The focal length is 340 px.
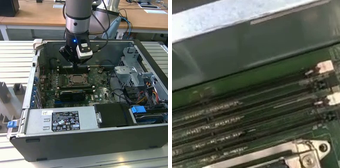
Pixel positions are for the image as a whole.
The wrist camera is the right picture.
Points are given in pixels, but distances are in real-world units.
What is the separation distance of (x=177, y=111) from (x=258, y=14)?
0.155 metres

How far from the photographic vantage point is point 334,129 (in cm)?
22.7

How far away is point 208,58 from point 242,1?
84 millimetres

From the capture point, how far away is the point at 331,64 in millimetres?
217

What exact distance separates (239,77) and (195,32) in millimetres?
147

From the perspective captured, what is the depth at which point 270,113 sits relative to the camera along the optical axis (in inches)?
8.82

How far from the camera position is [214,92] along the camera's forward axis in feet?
0.735

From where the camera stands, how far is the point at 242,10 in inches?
3.15

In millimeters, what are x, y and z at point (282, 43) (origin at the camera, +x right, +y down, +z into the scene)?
(14, -21, 185)

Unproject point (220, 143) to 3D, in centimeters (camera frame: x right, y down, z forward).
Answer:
(-2.3, 3.9, 22.1)

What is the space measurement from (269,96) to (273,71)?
0.65 inches

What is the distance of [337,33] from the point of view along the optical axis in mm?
199

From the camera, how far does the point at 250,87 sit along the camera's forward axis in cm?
22.5

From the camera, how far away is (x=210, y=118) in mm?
222

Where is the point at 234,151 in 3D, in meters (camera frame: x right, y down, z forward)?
(-0.014, 0.044, 0.222)

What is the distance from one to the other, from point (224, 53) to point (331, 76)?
86 mm

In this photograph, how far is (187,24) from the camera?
0.259 feet
